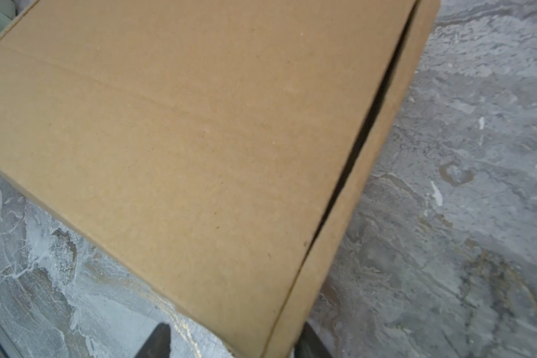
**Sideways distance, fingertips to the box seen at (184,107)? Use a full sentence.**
The lateral move that lines the hand up with the box seen at (184,107) is 2.0 cm left.

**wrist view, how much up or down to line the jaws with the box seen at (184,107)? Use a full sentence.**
The up/down offset of the box seen at (184,107) from the tool axis, in the end effector's frame, is 6.2 cm up.

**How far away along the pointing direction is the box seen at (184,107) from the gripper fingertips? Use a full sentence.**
In the pointing direction, the distance still to close between the jaws and the box seen at (184,107) is 6.9 cm.

